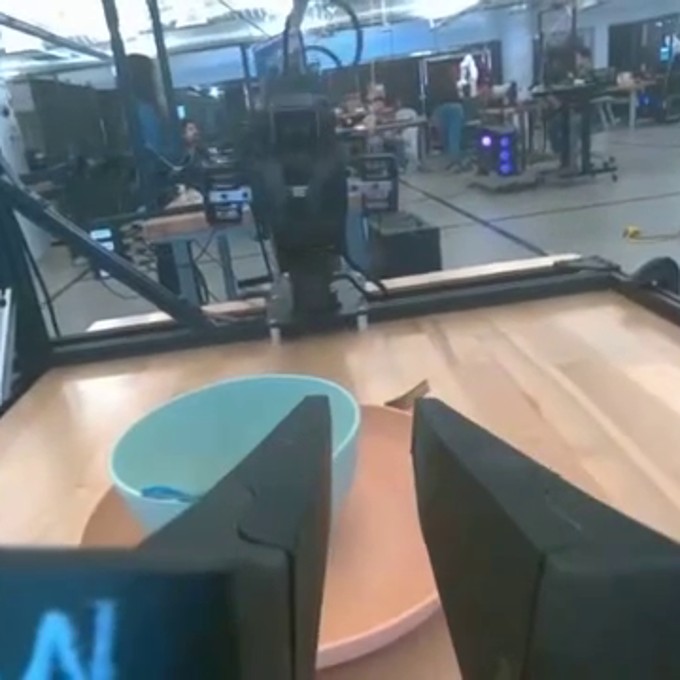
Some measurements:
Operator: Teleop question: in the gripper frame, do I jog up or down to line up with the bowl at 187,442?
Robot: You'd move down.
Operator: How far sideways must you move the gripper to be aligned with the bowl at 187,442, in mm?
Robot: Estimate: 89 millimeters left.
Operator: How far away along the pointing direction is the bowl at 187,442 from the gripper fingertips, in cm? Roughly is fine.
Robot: That'd be 26 centimeters.
